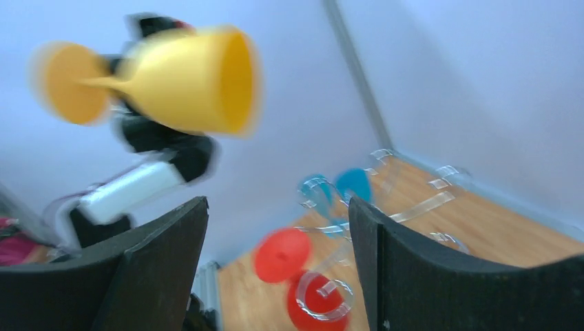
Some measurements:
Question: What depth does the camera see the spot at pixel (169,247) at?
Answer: 10.1 centimetres.

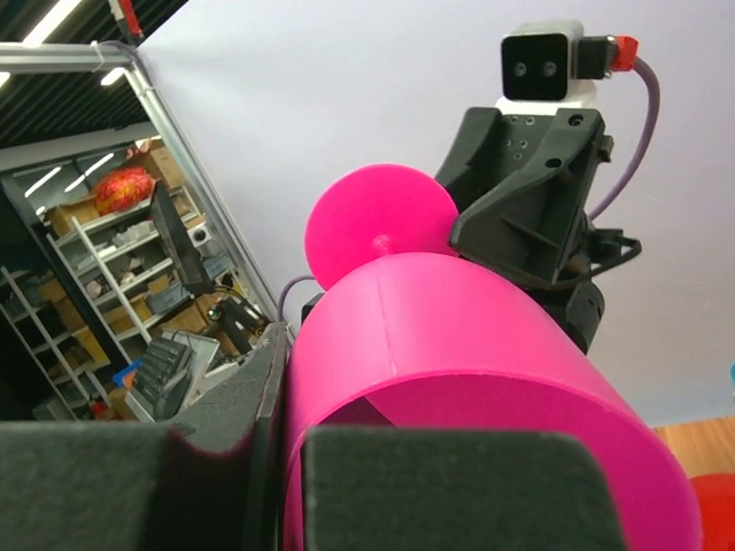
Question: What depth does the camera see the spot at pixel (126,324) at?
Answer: 426.8 centimetres.

